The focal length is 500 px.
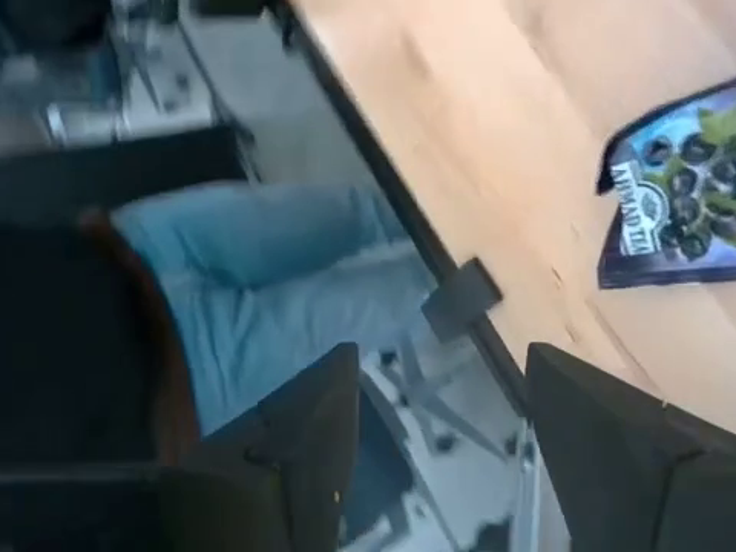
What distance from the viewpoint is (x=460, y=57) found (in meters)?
0.212

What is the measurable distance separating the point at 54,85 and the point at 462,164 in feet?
10.026

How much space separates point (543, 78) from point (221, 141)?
7.969 feet

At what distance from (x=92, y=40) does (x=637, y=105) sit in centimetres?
130.2

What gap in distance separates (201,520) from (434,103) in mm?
225

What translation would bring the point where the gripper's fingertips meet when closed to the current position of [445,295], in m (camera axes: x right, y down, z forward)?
(0.023, -0.009, 0.150)

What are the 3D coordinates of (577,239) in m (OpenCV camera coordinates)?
(0.084, -0.014, 0.193)

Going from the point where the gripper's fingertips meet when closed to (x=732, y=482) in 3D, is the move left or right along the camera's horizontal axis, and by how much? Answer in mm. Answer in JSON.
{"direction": "right", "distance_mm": 20}

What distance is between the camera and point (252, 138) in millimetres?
2415

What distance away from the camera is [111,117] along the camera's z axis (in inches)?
112.60

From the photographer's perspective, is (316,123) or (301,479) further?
(316,123)

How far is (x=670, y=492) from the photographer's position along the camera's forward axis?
0.057m

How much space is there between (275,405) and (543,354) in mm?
53

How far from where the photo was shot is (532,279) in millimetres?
219

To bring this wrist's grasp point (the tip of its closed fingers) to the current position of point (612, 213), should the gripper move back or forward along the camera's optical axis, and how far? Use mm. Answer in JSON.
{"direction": "forward", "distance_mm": 70}

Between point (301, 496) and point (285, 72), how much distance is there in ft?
6.857

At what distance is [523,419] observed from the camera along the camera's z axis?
250 millimetres

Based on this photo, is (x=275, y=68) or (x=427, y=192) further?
(x=275, y=68)

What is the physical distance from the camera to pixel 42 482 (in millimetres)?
35

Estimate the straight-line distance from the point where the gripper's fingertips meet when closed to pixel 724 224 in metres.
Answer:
0.099

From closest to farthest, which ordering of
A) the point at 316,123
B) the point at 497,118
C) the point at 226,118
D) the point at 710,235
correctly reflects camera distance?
the point at 710,235, the point at 497,118, the point at 316,123, the point at 226,118

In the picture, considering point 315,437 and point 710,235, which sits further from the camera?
point 710,235

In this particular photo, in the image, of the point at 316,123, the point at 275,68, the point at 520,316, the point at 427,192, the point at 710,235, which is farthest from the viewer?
the point at 275,68

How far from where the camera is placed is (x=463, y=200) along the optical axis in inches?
9.39

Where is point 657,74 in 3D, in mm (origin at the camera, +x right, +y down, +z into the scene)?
(92, -64, 151)

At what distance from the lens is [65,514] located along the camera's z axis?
36 millimetres

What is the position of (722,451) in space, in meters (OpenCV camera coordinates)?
(0.044, 0.022, 0.058)
